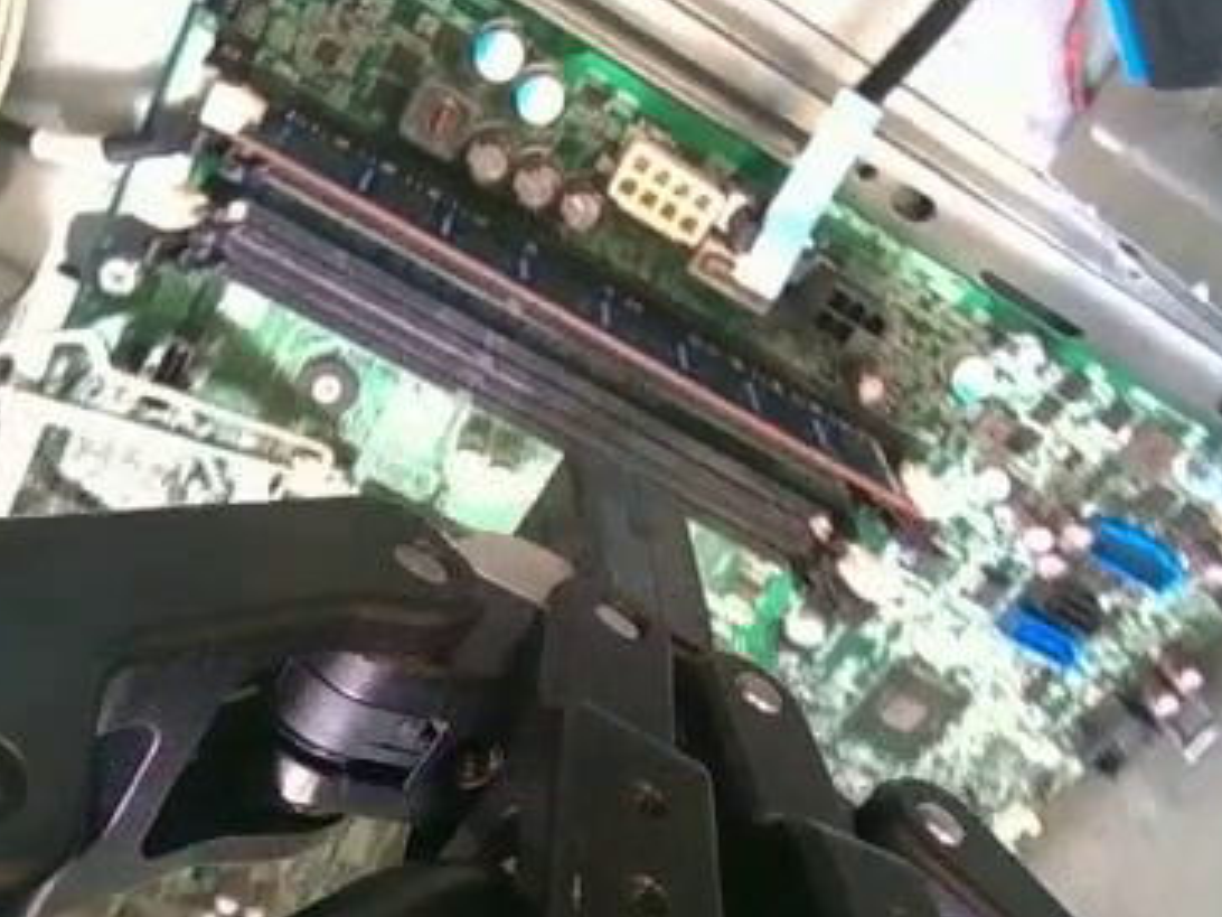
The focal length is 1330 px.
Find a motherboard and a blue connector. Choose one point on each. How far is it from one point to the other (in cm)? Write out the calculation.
Motherboard: at (448, 327), depth ≈ 24.8 cm
Blue connector: at (1126, 552), depth ≈ 27.4 cm
Difference in the image plane ≈ 14.4 cm
Depth difference = 27.4 - 24.8 = 2.6 cm
Distance = √(difference in the image plane² + depth difference²) = √(14.4² + 2.6²) = 14.6 cm
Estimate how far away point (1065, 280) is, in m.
0.260
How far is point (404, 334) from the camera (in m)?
0.250
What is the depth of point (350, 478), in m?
0.270
